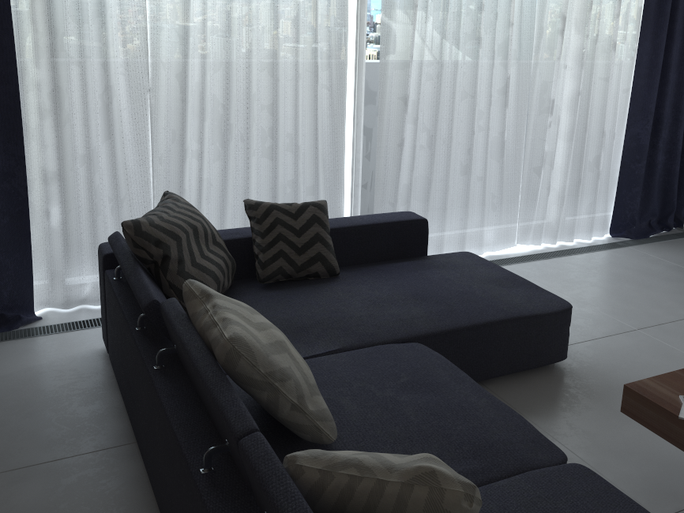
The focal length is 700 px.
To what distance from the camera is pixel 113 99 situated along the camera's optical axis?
3380 millimetres

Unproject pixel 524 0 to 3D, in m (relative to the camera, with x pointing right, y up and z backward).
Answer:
(1.14, 1.60, -4.23)

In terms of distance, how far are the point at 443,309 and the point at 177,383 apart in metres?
1.27

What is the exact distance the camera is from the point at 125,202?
11.8ft

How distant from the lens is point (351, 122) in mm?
4118

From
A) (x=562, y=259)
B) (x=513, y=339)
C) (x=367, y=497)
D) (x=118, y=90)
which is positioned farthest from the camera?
(x=562, y=259)

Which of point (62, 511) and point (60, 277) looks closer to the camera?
point (62, 511)

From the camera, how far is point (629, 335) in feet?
11.6

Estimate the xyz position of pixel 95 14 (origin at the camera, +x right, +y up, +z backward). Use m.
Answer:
(-1.18, 1.15, -3.24)

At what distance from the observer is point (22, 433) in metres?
2.60

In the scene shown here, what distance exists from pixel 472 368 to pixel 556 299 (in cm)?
56

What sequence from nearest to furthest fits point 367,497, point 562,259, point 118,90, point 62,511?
point 367,497
point 62,511
point 118,90
point 562,259

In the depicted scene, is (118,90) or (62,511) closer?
(62,511)

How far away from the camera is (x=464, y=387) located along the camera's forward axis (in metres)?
2.38

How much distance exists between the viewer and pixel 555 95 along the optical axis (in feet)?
15.0

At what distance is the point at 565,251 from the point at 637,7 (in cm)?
174

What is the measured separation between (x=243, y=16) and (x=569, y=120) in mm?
2348

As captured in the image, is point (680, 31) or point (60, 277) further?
point (680, 31)

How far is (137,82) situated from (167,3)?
424mm

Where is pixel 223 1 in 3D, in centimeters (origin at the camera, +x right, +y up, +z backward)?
(-60, 130, -346)

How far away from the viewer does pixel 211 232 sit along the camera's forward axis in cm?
294

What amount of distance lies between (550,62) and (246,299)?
2.68 meters

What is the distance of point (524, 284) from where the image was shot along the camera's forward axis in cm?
334
